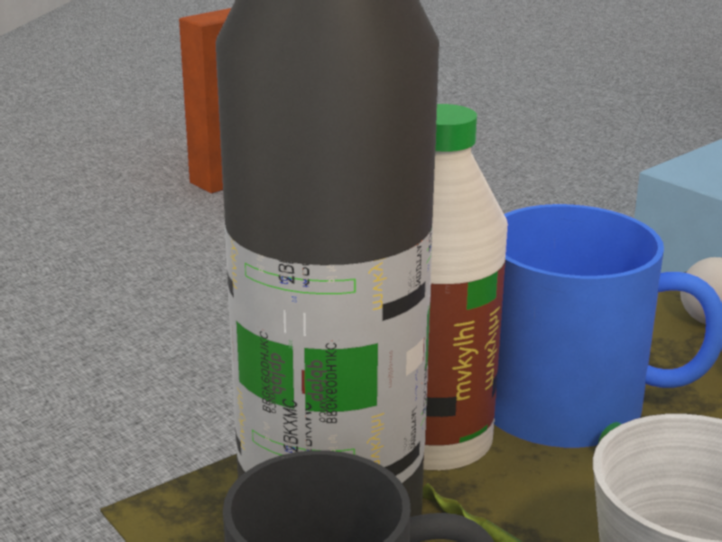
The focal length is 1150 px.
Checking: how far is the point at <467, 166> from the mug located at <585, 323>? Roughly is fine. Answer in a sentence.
They're about 104 mm apart.

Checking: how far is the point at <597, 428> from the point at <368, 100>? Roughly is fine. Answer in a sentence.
They're about 262 mm apart.

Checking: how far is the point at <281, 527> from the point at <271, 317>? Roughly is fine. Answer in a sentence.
They're about 89 mm apart.

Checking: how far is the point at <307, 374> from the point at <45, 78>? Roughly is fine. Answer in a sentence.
They're about 3791 mm apart.

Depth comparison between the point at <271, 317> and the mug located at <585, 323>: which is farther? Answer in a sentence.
The mug located at <585, 323> is the more distant one.

